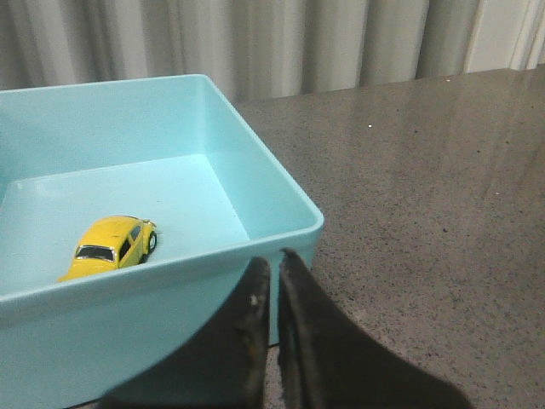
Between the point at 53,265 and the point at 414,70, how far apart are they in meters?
0.699

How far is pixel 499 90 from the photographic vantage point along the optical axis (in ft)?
2.612

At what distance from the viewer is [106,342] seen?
227 millimetres

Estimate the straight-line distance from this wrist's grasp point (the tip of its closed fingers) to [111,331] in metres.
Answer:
0.144

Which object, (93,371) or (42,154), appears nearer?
(93,371)

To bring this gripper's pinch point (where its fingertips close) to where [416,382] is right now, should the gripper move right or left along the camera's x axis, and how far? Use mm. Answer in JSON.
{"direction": "right", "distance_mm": 20}

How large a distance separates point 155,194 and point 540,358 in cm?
36.3

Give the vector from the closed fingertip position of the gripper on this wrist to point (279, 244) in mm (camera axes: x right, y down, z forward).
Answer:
(4, -1, 119)

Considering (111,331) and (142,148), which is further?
(142,148)

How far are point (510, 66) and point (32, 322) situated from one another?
95.2 centimetres

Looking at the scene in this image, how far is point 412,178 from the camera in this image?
50.6cm

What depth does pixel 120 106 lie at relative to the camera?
0.462 metres

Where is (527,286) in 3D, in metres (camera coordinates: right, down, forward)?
(0.214, 0.084, 0.357)

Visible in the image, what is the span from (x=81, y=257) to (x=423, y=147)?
45.3 centimetres

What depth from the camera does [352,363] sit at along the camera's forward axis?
0.205 feet

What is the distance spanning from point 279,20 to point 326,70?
116 millimetres

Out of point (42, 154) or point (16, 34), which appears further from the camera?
point (16, 34)

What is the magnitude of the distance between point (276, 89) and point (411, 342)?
51.5 cm

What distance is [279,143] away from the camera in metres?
0.572

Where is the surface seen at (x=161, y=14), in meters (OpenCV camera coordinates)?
(-0.159, -0.245, 0.601)

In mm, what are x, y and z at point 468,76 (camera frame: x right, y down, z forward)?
(397, -226, 860)

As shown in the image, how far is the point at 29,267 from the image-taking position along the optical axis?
348mm

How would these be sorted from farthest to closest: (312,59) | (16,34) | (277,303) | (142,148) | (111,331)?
(312,59), (16,34), (142,148), (111,331), (277,303)

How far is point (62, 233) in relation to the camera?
38.7cm

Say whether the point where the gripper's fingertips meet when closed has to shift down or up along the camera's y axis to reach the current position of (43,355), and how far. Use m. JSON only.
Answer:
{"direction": "down", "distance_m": 0.052}

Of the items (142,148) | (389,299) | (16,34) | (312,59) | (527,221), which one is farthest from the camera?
(312,59)

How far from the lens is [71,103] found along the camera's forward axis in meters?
0.445
